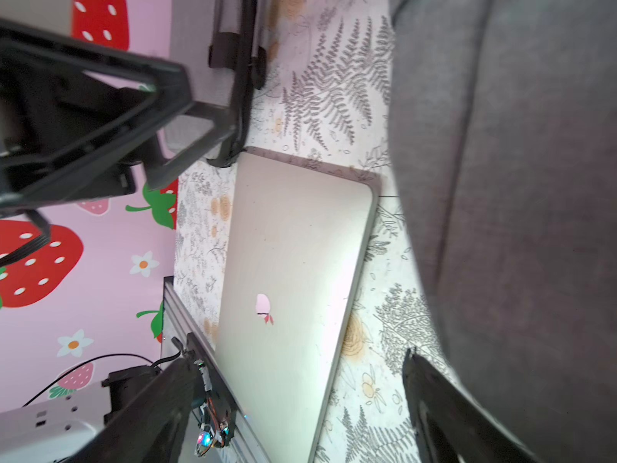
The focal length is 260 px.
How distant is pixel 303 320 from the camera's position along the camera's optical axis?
251 millimetres

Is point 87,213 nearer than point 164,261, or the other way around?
point 87,213

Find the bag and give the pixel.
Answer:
(533,201)

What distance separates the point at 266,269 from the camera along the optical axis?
11.50 inches

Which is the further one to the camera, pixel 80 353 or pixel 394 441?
pixel 80 353

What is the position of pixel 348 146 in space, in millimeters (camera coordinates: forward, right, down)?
(220, 33, -67)

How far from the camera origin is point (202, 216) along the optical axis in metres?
0.47

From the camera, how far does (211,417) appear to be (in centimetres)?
40.8

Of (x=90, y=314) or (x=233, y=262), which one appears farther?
(x=90, y=314)

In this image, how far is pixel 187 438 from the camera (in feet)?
1.42

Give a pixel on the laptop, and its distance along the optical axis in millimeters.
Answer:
(292,260), 258 millimeters

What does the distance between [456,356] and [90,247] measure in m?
0.69

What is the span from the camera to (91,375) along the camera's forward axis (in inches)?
24.04

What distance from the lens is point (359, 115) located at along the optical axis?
0.692 feet

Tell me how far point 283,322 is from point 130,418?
0.711 feet

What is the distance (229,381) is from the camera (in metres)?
0.38

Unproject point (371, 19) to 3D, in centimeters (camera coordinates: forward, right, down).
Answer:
(20.1, 4.8, -15.3)

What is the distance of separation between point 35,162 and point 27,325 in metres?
0.65

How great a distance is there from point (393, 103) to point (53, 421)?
44.6 centimetres
